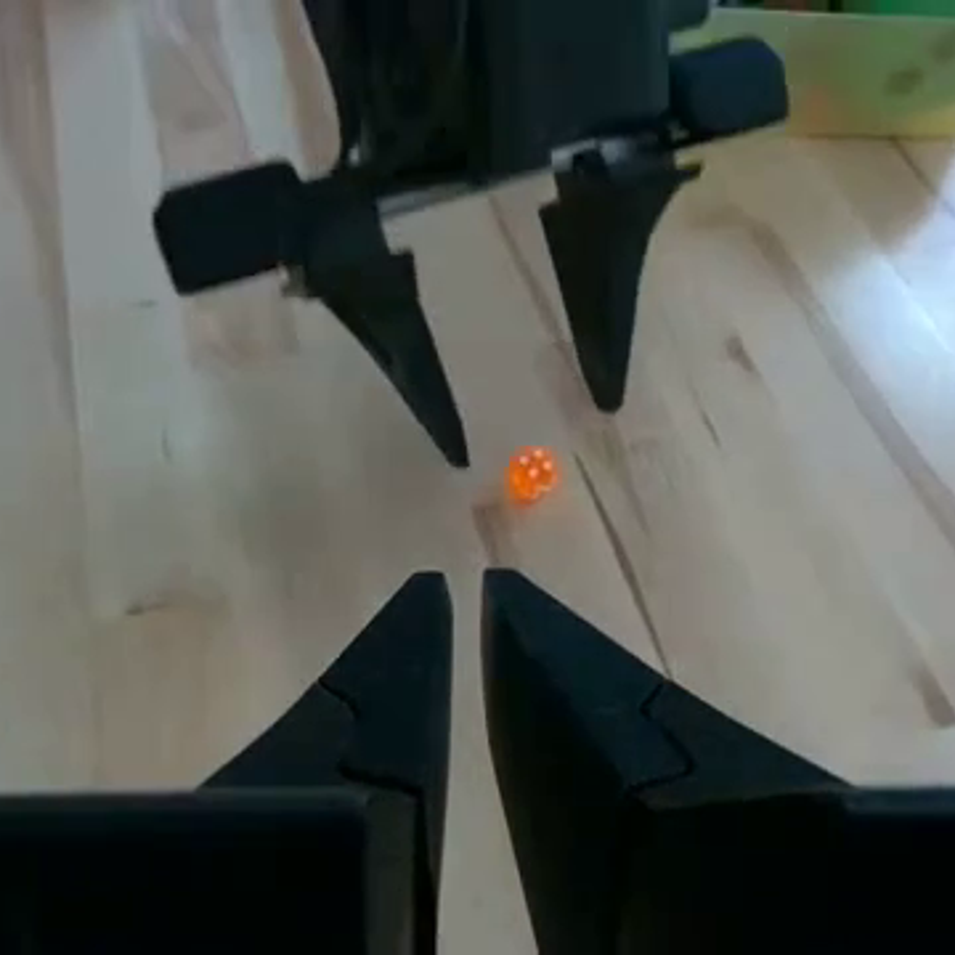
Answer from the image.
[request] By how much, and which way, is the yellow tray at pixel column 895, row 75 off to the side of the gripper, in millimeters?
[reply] For the yellow tray at pixel column 895, row 75: 212 millimeters to the right.
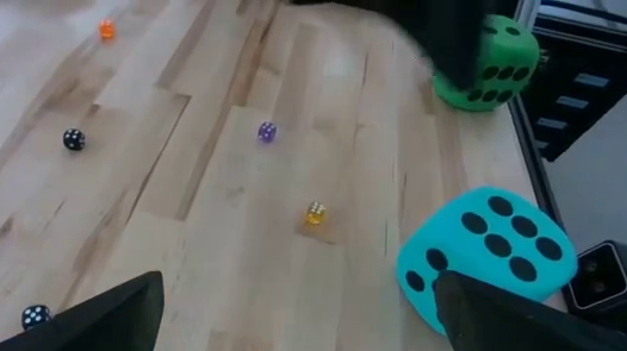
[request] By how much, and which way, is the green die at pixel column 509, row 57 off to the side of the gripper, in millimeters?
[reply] For the green die at pixel column 509, row 57: 243 millimeters to the right.
